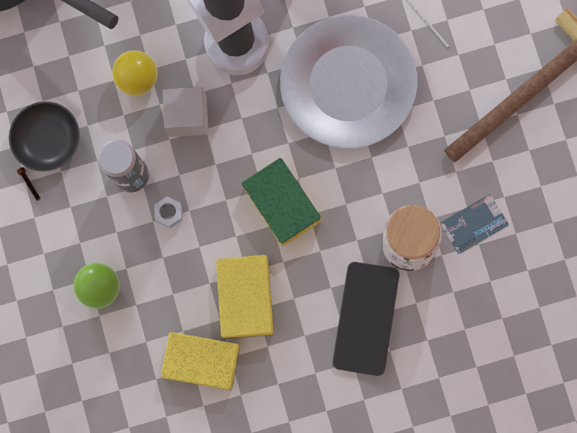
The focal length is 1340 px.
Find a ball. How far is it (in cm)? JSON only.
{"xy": [135, 73], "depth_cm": 194.8}
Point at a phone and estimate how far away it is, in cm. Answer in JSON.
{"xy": [366, 318], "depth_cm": 193.4}
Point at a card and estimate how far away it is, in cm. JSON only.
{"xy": [474, 224], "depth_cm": 195.5}
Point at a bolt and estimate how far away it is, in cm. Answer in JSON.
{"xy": [28, 182], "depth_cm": 198.7}
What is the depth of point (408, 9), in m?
2.01
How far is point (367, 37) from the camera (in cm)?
199.6
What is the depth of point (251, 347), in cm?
194.4
